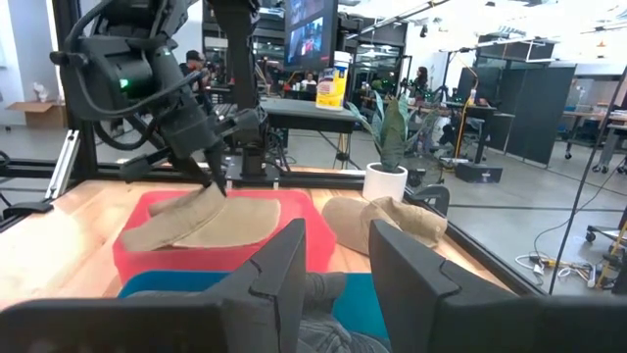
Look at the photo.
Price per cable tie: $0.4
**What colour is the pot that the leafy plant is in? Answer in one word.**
White

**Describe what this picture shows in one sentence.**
A robot's gripper faces a wooden table with bins and pieces of cloth on it, while another robot arm reaches in from the left and a workshop-like office fills the background.

**So which is further, the spot at pixel (241, 162) or the spot at (206, 225)?**
The spot at pixel (241, 162) is the farther one.

**camera to the spot at pixel (131, 196) distance pls
A rough figure will do.**
The camera is 63cm from the spot at pixel (131, 196).

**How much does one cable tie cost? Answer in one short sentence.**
One cable tie costs $0.4.

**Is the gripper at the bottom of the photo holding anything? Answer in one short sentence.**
No, there is nothing clearly held between its dark fingers.

**what is distance between the spot at (206, 225) and the spot at pixel (525, 134)
A rough figure will do.**
About 544cm.

